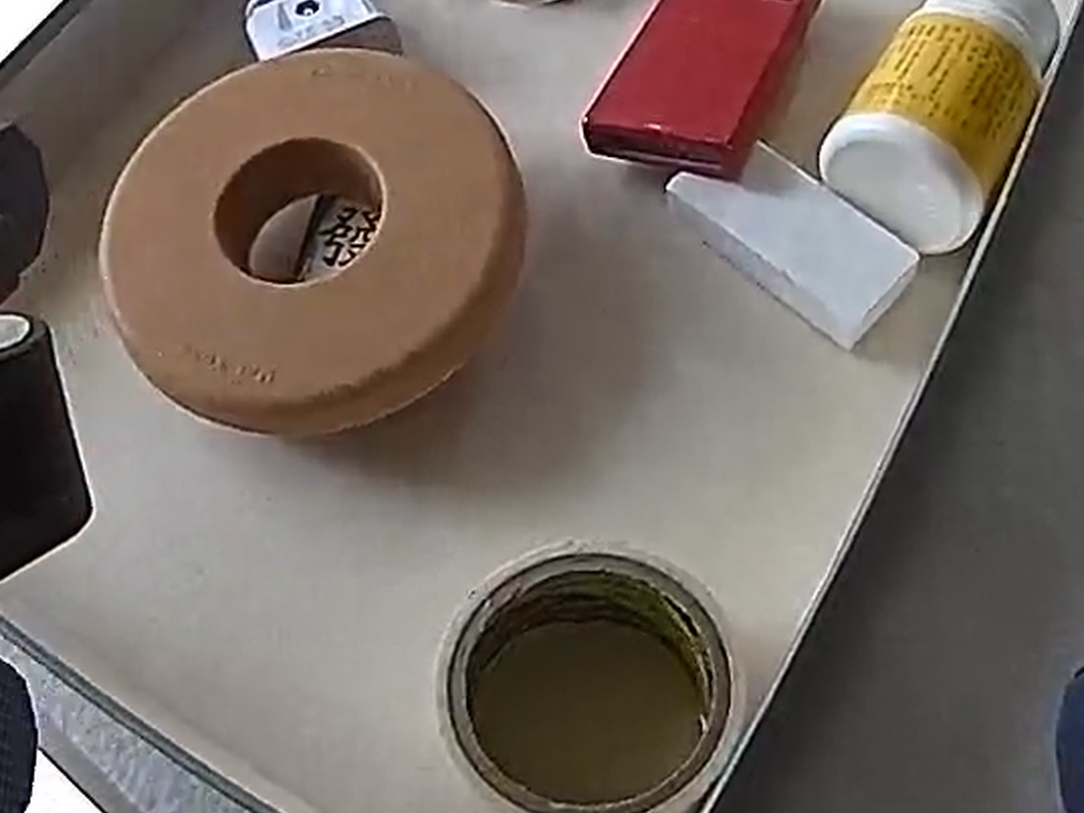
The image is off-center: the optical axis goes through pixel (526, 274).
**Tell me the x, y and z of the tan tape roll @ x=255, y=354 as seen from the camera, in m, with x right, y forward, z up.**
(-0.052, 0.218, -0.009)

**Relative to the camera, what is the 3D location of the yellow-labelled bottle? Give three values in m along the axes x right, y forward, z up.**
(0.072, 0.225, 0.031)

